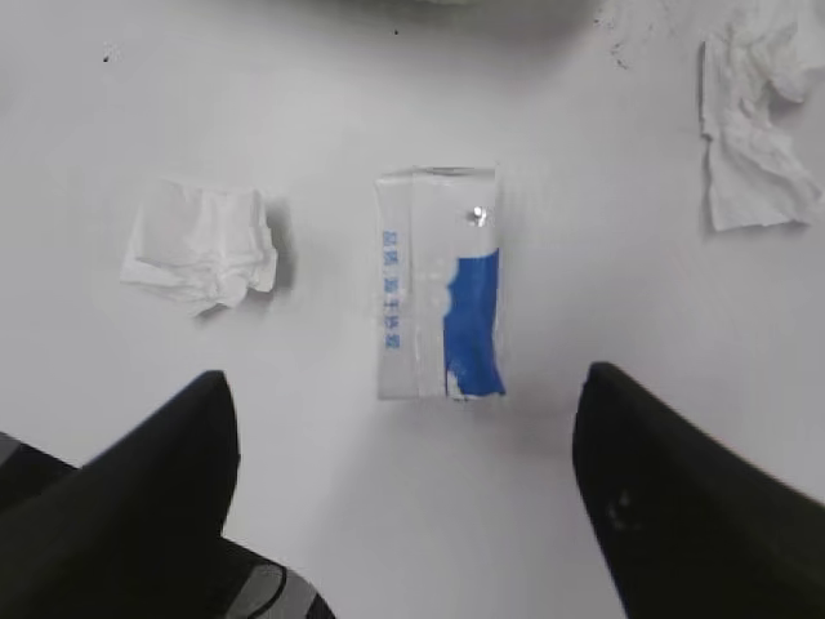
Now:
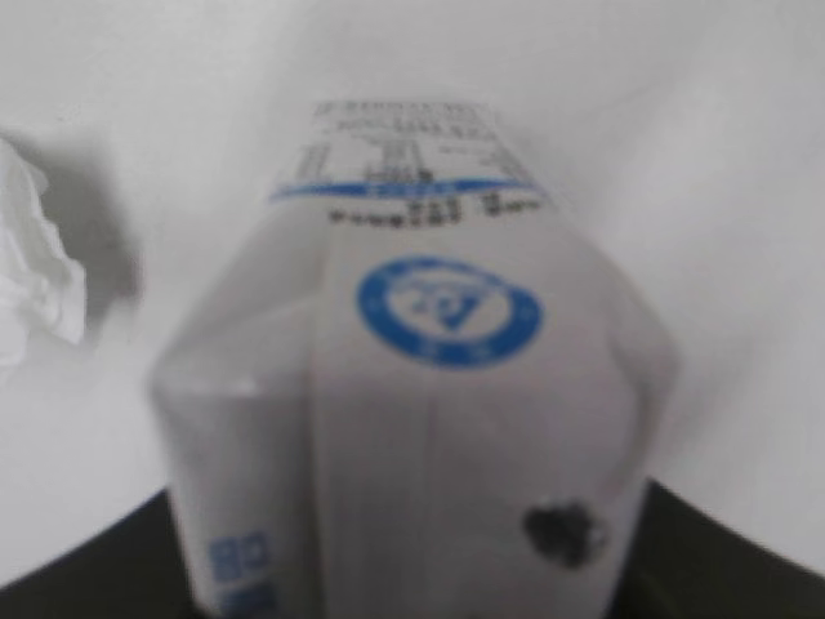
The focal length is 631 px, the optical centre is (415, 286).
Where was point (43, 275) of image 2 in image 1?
[260, 253]
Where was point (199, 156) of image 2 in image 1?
[332, 210]
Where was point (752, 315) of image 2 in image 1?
[637, 306]
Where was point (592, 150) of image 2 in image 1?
[531, 208]
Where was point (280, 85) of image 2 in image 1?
[375, 176]
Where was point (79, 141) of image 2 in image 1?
[277, 202]
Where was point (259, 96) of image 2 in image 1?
[364, 180]
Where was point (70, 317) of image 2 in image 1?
[266, 279]
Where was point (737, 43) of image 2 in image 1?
[599, 155]
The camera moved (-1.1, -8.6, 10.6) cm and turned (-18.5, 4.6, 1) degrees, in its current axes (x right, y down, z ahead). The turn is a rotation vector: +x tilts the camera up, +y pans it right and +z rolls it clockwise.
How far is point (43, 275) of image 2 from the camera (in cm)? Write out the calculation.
Same point in image 1: (260, 253)
Lens distortion: small
Corrected for the turn = (260, 253) rotated by (18.5, -4.6, -1) degrees = (188, 37)
Disparity in y = 37 - 275 = -238 px
Pixels from centre = 37 - 286 = -249 px
Depth = (focal length · move down - pixels from centre · move ahead) / disparity = (631 · (-8.6) - (-249) · 10.6) / (-238) = (-5426.6 - (-2639.4)) / (-238) = -2787.2 / (-238) = 11.7 cm
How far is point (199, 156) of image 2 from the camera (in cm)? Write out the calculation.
Same point in image 1: (332, 210)
Lens distortion: small
Corrected for the turn = (332, 210) rotated by (18.5, -4.6, -1) degrees = (265, -14)
Disparity in y = -14 - 156 = -170 px
Pixels from centre = -14 - 286 = -300 px
Depth = (focal length · move down - pixels from centre · move ahead) / disparity = (631 · (-8.6) - (-300) · 10.6) / (-170) = (-5426.6 - (-3180)) / (-170) = -2246.6 / (-170) = 13.2 cm
